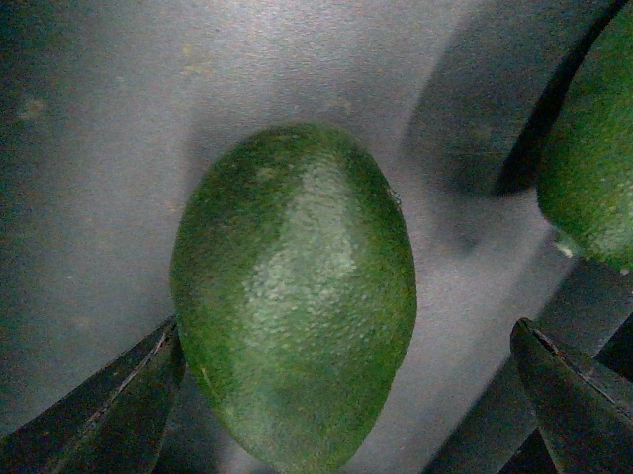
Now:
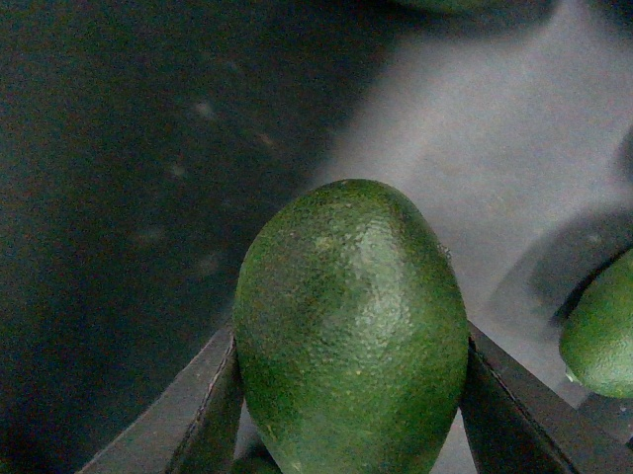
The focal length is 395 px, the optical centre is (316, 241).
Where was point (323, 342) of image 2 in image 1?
moved
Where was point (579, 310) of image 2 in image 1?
[571, 113]
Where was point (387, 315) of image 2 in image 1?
moved
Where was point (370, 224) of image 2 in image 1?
moved
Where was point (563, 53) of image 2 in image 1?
out of view
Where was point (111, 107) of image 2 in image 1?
out of view
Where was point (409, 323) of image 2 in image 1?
moved
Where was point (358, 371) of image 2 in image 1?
moved
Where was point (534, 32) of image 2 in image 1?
out of view
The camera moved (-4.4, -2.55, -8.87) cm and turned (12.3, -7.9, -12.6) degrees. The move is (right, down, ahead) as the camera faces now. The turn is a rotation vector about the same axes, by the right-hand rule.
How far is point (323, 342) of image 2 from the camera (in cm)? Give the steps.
Same point in image 1: it moved, so can't triangulate
Depth: about 7.5 cm
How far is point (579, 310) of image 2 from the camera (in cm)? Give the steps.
Same point in image 1: (571, 113)
Lens distortion: small
With the camera's turn undone = (571, 113) rotated by (-12.3, 7.9, 12.6) degrees = (661, 261)
Disparity in x = 661 - 579 = 82 px
Pixels from centre = 661 - 316 = 345 px
Depth = (focal length * move right - pixels from centre * move ahead) / disparity = (395 * (-4.4) - 345 * (-8.87)) / 82 = (-1738 - (-3060.15)) / 82 = 1322.15 / 82 = 16.1 cm
